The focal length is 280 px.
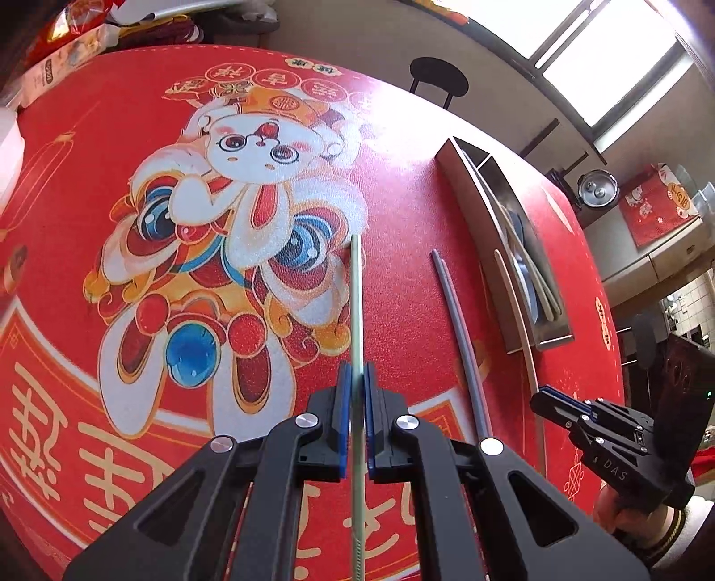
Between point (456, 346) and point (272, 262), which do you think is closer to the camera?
point (272, 262)

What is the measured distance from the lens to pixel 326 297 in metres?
0.19

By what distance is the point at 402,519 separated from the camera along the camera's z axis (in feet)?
0.47

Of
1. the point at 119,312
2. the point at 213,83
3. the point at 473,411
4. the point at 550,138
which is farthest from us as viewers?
the point at 550,138

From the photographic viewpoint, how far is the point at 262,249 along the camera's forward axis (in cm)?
18.5

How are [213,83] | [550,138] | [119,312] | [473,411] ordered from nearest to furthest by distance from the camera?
[119,312] < [473,411] < [213,83] < [550,138]

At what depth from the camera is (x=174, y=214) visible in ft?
0.55

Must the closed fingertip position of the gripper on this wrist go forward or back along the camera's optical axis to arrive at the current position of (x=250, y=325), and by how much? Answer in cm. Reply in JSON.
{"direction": "forward", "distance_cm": 3.2}

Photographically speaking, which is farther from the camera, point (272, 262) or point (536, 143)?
point (536, 143)

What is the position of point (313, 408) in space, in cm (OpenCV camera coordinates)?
(-1.5, 3.8, 8.9)

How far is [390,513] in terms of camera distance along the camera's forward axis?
0.467ft

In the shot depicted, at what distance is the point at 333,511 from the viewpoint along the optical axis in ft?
0.43

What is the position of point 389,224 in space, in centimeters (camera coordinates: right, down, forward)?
(3.1, -6.6, 24.1)

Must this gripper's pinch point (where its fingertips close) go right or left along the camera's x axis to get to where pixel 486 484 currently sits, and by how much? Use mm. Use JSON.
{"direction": "right", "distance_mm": 35}

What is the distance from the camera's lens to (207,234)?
0.567 ft

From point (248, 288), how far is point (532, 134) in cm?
158.2

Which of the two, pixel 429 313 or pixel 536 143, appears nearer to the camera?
pixel 429 313

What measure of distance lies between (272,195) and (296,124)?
4.68 inches

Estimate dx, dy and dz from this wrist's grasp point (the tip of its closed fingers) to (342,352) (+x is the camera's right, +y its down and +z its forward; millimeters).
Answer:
(-8, 1, 47)

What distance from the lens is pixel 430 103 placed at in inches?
16.86

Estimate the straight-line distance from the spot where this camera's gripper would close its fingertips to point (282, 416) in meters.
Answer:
0.06

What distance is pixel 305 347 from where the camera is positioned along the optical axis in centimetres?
17.0

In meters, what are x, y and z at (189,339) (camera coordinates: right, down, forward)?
(-0.100, 0.026, 0.144)

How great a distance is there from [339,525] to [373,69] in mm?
1336

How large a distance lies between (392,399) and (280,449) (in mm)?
45

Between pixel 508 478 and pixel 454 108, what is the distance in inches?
55.35

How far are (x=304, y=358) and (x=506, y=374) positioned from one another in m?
0.19
